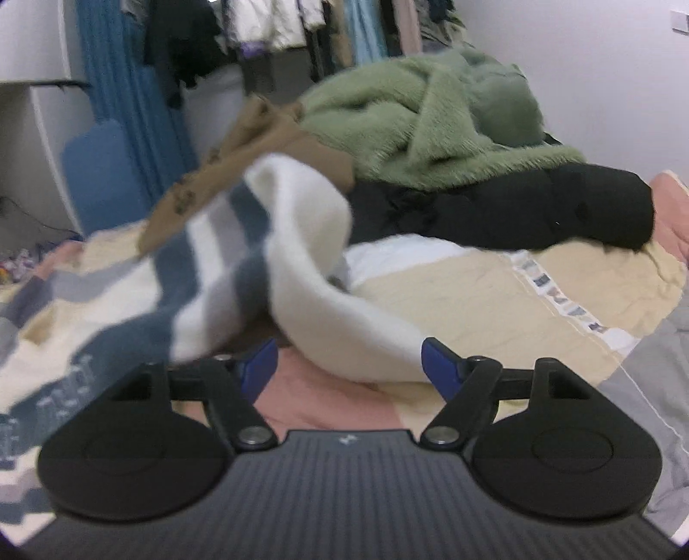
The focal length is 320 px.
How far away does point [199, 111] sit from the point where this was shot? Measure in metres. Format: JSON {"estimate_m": 1.920}
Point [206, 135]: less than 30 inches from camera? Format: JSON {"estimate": false}
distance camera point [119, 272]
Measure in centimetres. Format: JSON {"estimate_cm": 52.7}
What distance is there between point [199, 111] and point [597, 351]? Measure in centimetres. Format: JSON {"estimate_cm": 246.9}
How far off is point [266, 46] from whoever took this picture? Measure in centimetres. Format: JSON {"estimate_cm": 105.2}
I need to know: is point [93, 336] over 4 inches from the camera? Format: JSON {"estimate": true}
